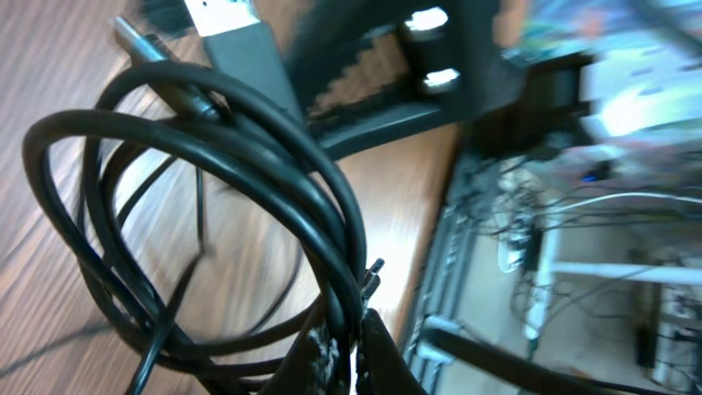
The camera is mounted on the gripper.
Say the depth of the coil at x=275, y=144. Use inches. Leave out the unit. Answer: 3
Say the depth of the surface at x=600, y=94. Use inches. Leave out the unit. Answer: 12
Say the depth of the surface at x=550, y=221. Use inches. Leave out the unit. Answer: 63
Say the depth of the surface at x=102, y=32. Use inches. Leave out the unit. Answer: 13
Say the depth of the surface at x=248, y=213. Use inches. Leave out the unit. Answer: 14
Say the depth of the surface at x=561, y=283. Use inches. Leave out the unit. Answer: 63
